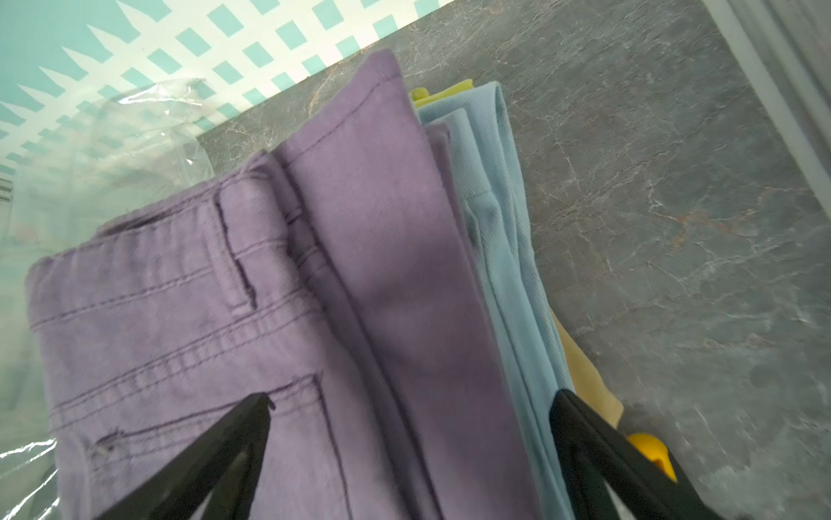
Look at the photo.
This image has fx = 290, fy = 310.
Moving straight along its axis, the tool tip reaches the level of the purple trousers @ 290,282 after 4.2 cm.
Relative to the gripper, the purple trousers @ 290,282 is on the left.
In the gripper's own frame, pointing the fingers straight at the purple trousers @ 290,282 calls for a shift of 5.1 cm to the left and 2.2 cm up.
